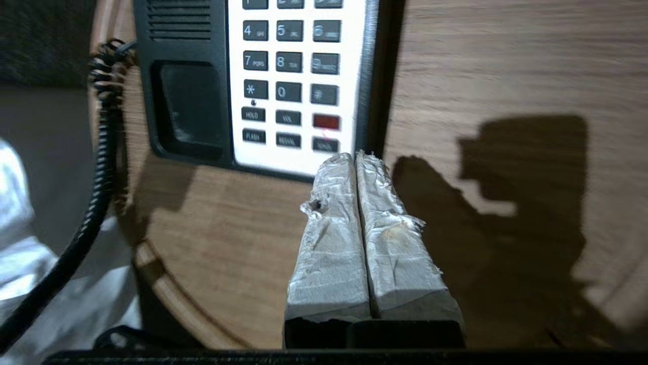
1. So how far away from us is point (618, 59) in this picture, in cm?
Point (618, 59) sits about 14.2 cm away.
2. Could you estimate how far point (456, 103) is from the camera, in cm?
It's 17.2 cm away.
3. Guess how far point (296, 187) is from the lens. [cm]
21.6 cm or so.
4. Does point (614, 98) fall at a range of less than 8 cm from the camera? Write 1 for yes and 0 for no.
0
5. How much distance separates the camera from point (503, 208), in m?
The camera is 0.172 m from point (503, 208).
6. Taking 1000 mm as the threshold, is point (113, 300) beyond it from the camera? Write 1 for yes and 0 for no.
0
